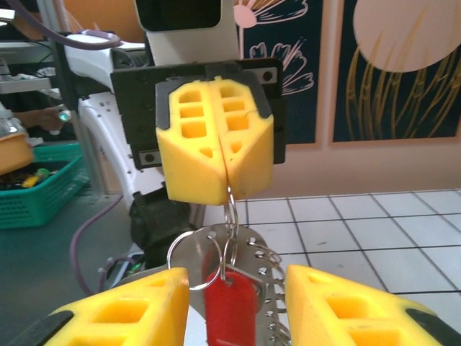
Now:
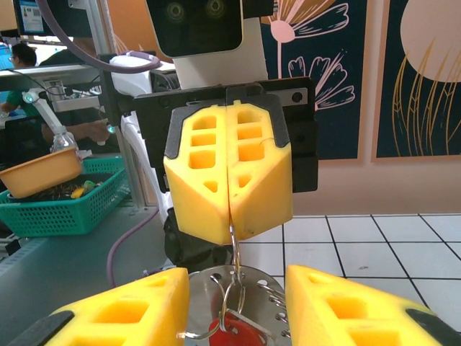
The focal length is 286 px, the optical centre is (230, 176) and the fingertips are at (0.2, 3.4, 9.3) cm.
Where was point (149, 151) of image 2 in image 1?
[126, 127]
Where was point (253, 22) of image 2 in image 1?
[230, 1]
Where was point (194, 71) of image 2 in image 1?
[170, 47]
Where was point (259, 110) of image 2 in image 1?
[240, 85]
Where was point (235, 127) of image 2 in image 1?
[220, 101]
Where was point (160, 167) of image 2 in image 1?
[136, 143]
